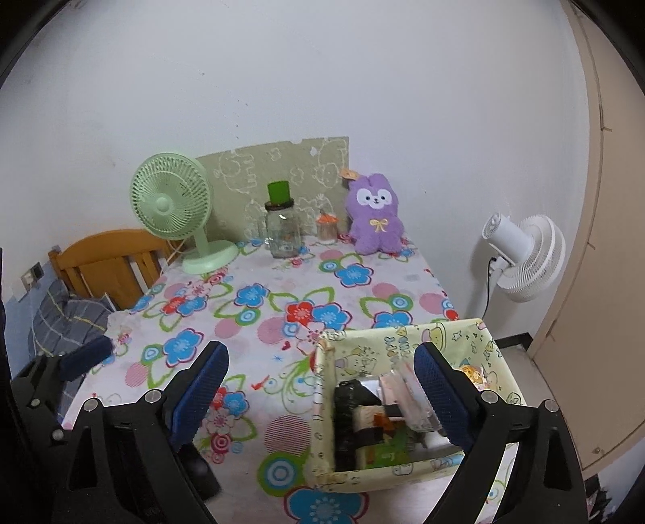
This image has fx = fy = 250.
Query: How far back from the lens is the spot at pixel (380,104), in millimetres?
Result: It's 535 millimetres away.
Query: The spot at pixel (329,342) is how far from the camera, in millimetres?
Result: Maybe 256 millimetres.
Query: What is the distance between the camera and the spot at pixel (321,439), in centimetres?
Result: Around 16.2 centimetres.
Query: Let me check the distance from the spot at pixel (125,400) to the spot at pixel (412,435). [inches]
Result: Close to 16.5 inches.
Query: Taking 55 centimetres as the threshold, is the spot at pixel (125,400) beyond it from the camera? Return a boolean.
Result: false
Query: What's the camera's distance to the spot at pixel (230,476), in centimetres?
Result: It's roughly 20.0 centimetres from the lens.
